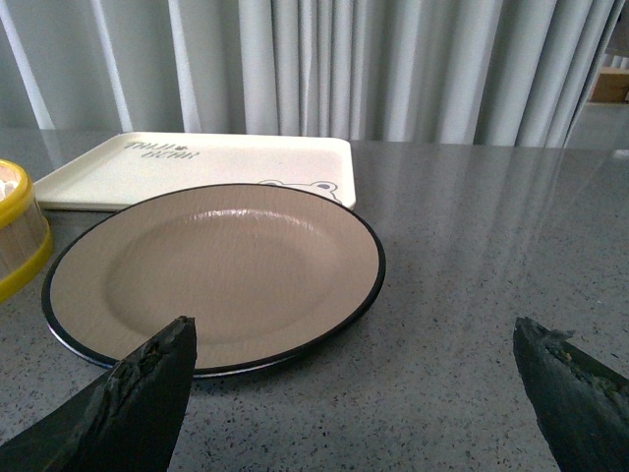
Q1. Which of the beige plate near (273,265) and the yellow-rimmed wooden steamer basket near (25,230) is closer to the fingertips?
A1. the beige plate

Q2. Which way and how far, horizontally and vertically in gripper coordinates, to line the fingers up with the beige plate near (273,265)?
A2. left: 4.1 cm, down: 10.3 cm

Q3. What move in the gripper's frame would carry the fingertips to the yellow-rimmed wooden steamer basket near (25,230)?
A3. left: 24.7 cm, down: 8.2 cm, forward: 20.3 cm

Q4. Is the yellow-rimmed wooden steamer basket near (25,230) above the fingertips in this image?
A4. yes

